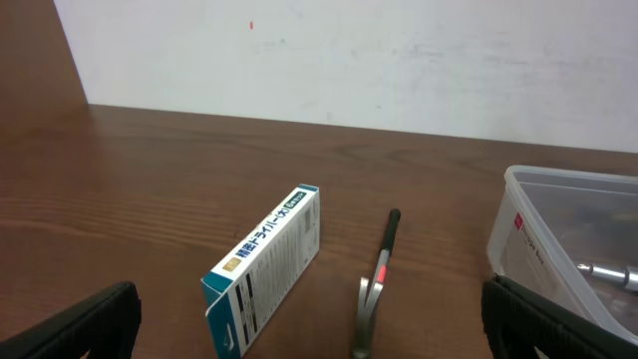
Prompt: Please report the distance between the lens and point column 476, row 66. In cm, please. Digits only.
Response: 52.3

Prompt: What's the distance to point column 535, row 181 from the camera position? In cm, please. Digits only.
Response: 29.7

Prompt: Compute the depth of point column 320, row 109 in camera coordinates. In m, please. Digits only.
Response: 0.601

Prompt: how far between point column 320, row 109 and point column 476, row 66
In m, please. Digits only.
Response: 0.270

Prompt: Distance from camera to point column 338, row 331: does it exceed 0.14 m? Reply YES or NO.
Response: YES

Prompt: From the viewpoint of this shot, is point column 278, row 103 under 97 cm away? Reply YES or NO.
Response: YES

